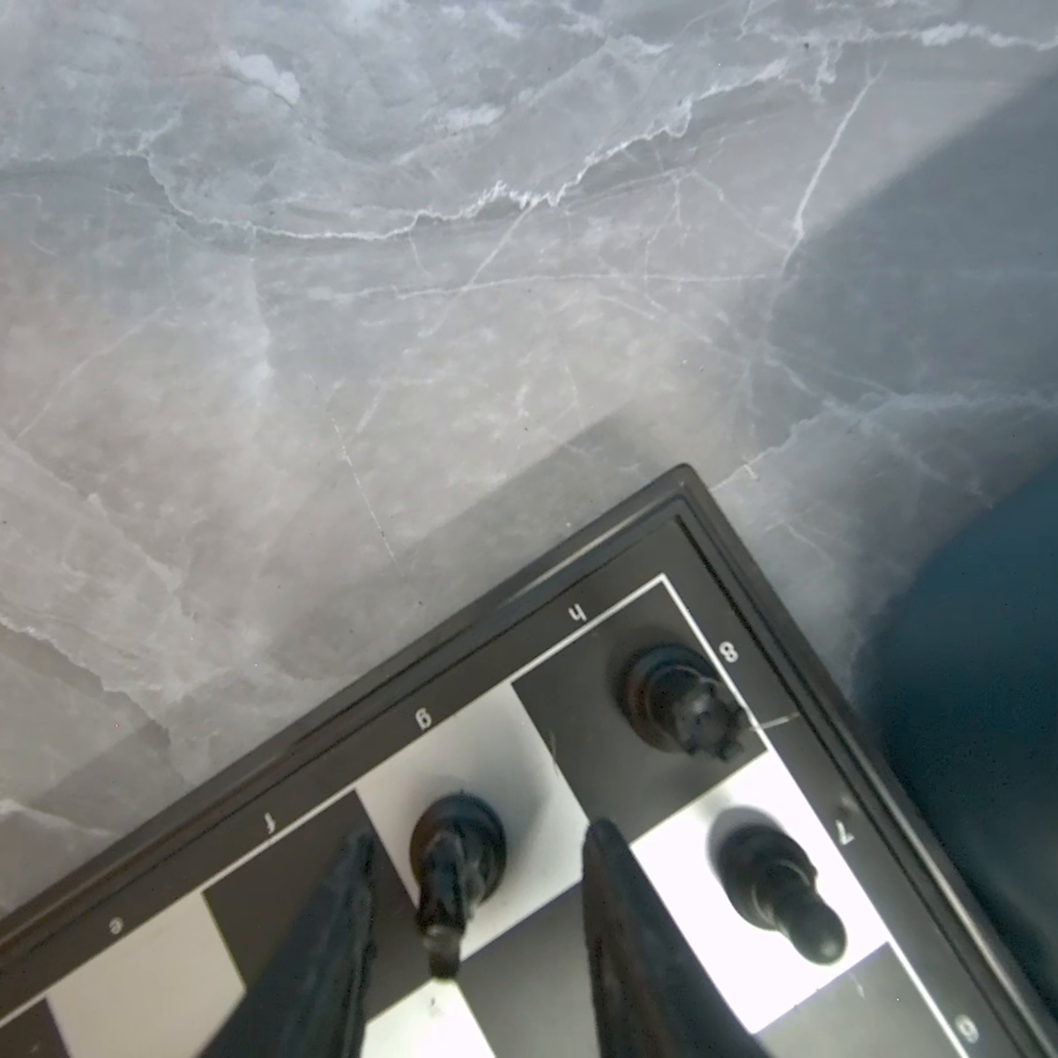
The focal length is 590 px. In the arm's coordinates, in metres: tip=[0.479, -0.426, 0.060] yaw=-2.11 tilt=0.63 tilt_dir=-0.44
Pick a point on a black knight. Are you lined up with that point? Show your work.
Black knight: at (453, 847)
Where the gripper would land if it went straight down: (483, 831)
Offset right in the picture ≈ -0.005 m
Offset up in the picture ≈ -0.001 m
Picture right, in the arm's axes = (cos(yaw), sin(yaw)) = (cos(-2.11), sin(-2.11)) = (-0.513, -0.858)
Picture up, in the arm's axes = (-sin(yaw), cos(yaw)) = (0.858, -0.513)
Move = offset right × picture right + offset up × picture up = -0.005 × (-0.513, -0.858) + (-0.001) × (0.858, -0.513) = (0.002, 0.005) m
New position = tip + move = (0.479, -0.426) + (0.002, 0.005) = (0.481, -0.421) m
Length of the move = √(0.002² + 0.005²) = 0.005 m
Lined up (within 0.02 m)? 0.005 < 0.02, so yes
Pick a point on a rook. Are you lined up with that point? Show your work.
Rook: at (682, 699)
Where the gripper would land if it went straight down: (483, 831)
Offset right in the picture ≈ 0.031 m
Offset up in the picture ≈ 0.024 m
Picture right, in the arm's axes = (cos(yaw), sin(yaw)) = (cos(-2.11), sin(-2.11)) = (-0.513, -0.858)
Picture up, in the arm's axes = (-sin(yaw), cos(yaw)) = (0.858, -0.513)
Move = offset right × picture right + offset up × picture up = 0.031 × (-0.513, -0.858) + 0.024 × (0.858, -0.513) = (0.005, -0.039) m
New position = tip + move = (0.479, -0.426) + (0.005, -0.039) = (0.484, -0.465) m
Length of the move = √(0.005² + (-0.039)²) = 0.039 m
Lined up (within 0.02 m)? 0.039 ≥ 0.02, so no
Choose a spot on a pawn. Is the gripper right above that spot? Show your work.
Pawn: at (778, 884)
Where the gripper would land if it went straight down: (483, 831)
Offset right in the picture ≈ 0.048 m
Offset up in the picture ≈ -0.004 m
Picture right, in the arm's axes = (cos(yaw), sin(yaw)) = (cos(-2.11), sin(-2.11)) = (-0.513, -0.858)
Picture up, in the arm's axes = (-sin(yaw), cos(yaw)) = (0.858, -0.513)
Move = offset right × picture right + offset up × picture up = 0.048 × (-0.513, -0.858) + (-0.004) × (0.858, -0.513) = (-0.028, -0.039) m
New position = tip + move = (0.479, -0.426) + (-0.028, -0.039) = (0.451, -0.465) m
Length of the move = √((-0.028)² + (-0.039)²) = 0.048 m
Lined up (within 0.02 m)? 0.048 ≥ 0.02, so no
